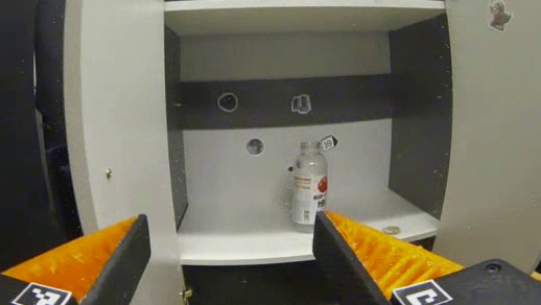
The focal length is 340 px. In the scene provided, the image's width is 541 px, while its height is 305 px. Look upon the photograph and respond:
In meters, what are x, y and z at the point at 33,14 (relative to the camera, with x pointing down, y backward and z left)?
(-0.455, -0.779, 0.758)

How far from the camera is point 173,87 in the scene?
0.578m

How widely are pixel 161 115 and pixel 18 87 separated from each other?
735mm

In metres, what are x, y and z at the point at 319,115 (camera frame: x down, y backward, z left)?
(-0.089, -0.726, -0.107)

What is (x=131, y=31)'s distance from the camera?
275 millimetres

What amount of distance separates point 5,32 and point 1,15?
0.205ft

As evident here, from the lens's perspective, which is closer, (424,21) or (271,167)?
(424,21)

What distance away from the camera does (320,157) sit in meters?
0.590

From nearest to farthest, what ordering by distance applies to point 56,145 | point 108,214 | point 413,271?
point 413,271
point 108,214
point 56,145

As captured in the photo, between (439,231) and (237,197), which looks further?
(237,197)

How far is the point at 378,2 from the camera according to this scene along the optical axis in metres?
0.439

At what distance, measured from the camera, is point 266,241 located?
1.884ft

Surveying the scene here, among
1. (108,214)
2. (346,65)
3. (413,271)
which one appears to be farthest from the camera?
(346,65)

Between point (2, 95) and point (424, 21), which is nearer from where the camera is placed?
point (424, 21)

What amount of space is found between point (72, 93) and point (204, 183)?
0.566 metres

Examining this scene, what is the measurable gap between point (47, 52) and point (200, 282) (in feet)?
2.925

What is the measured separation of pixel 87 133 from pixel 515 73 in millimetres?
473

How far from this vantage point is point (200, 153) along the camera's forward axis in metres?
0.716

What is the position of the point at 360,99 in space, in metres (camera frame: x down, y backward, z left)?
(-0.127, -0.729, -0.206)

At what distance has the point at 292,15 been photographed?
19.03 inches

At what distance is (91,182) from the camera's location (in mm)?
206

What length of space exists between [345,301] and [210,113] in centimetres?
61.7

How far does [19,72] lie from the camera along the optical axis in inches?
30.42
